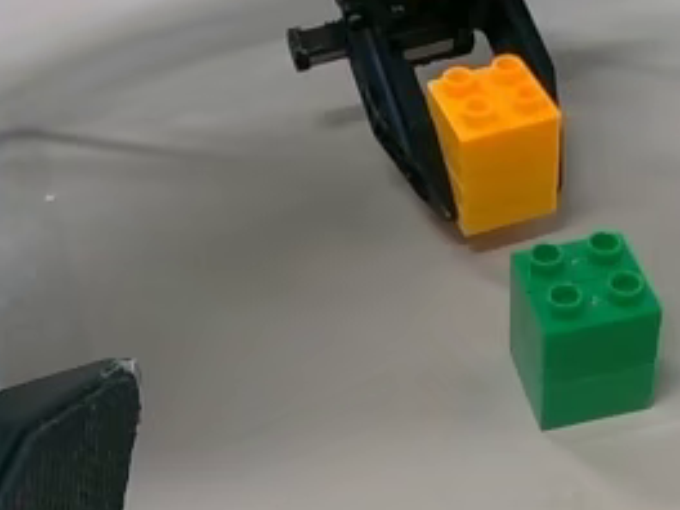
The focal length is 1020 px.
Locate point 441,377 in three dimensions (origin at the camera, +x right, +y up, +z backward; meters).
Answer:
(0.028, -0.034, -0.281)

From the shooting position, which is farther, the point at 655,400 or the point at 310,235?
the point at 310,235

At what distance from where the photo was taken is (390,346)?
29.2 cm

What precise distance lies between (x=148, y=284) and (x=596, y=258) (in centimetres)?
14.6

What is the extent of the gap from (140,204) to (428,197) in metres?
0.104

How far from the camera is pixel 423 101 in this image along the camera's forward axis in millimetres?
319

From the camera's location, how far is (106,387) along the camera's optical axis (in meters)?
0.091

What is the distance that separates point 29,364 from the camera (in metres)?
0.306

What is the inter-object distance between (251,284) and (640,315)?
0.128 m

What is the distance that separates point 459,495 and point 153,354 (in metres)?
0.103

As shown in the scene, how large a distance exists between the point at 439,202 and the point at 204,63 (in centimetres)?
14.9

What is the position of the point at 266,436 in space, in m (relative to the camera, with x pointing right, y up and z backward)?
(-0.019, -0.049, -0.273)

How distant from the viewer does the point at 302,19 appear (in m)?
0.438

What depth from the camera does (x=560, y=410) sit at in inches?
10.18

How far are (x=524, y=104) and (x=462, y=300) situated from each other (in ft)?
0.197

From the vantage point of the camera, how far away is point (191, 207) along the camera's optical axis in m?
0.354

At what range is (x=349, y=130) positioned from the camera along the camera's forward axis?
1.233 ft

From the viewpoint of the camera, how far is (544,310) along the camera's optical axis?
0.800 ft

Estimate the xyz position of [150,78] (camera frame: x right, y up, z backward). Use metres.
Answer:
(-0.076, 0.071, -0.418)
